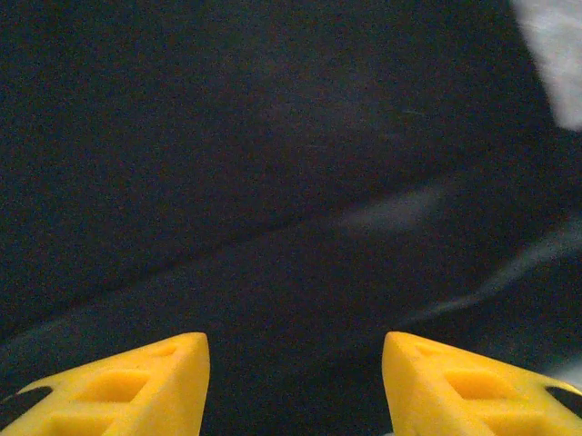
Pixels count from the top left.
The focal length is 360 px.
**Question:** How far do you reckon point x=296, y=222 is from point x=33, y=130?
(A) 25 cm (B) 8 cm (C) 5 cm (D) 14 cm
**Answer:** D

**Question:** How far do you reckon point x=400, y=221 is from point x=56, y=142?
(A) 17 cm (B) 11 cm
**Answer:** A

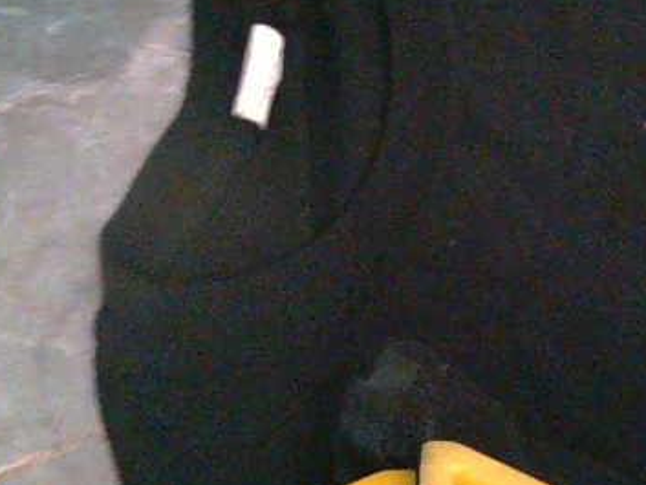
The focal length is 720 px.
**Question:** How far do you reckon point x=343, y=0 is from point x=284, y=172?
(A) 13 cm (B) 26 cm (C) 7 cm
**Answer:** C

**Question:** How far do you reckon point x=13, y=101 is from point x=635, y=229?
(A) 23 cm (B) 14 cm
**Answer:** A

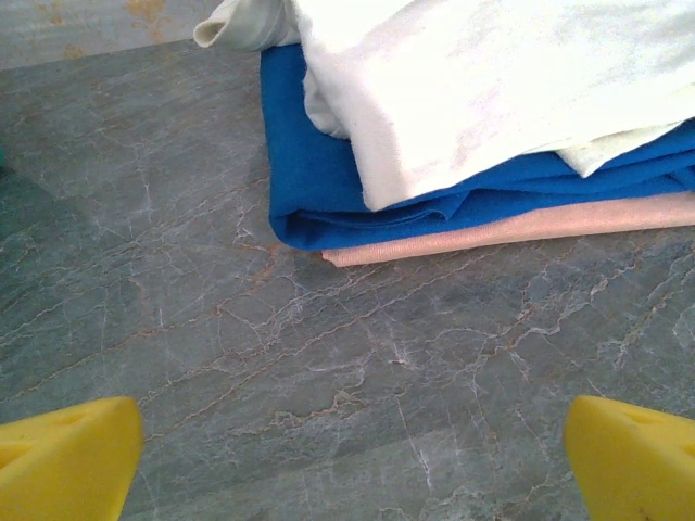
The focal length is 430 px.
**Question:** How far do you reckon point x=503, y=250 is from point x=39, y=473?
(A) 19 cm (B) 9 cm
**Answer:** A

**Question:** How far do you reckon point x=201, y=126 is from point x=136, y=255?
(A) 7 cm (B) 11 cm
**Answer:** B

